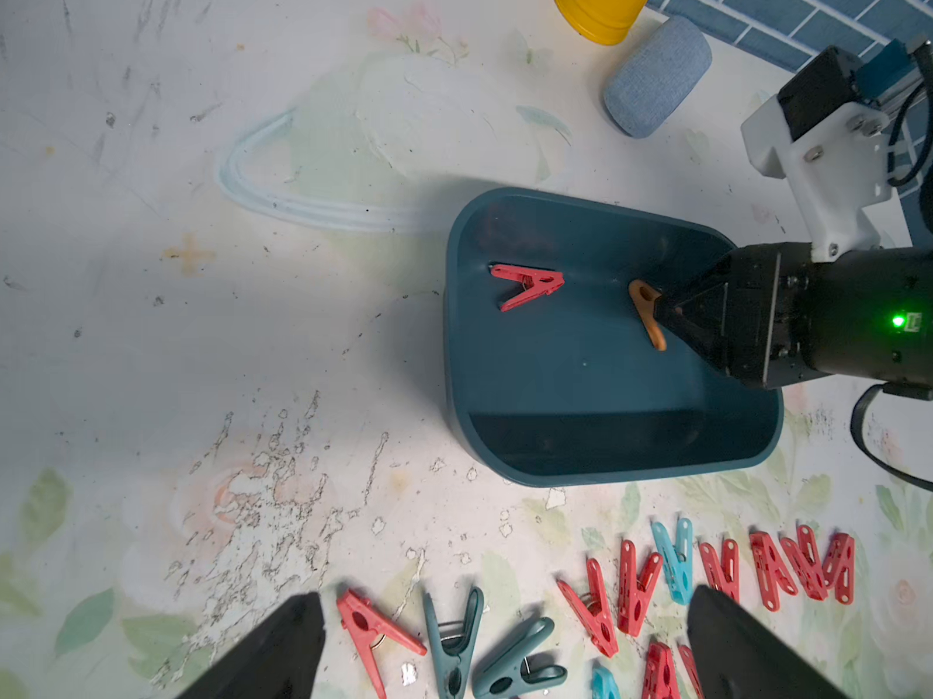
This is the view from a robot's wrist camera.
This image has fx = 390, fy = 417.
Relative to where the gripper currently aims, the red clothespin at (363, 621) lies 8 cm left and 12 cm down.
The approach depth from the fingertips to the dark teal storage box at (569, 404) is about 19 cm.
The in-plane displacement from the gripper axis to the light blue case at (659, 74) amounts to 14 cm right and 15 cm up.
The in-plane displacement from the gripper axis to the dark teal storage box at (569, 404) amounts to 5 cm right and 6 cm down.
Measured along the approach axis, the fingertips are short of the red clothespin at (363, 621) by 7 cm.
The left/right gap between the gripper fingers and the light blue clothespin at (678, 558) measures 13 cm right.
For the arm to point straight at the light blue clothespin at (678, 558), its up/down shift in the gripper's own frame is 16 cm down.
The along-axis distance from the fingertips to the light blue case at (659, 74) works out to 37 cm.
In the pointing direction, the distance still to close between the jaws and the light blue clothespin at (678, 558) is 14 cm.
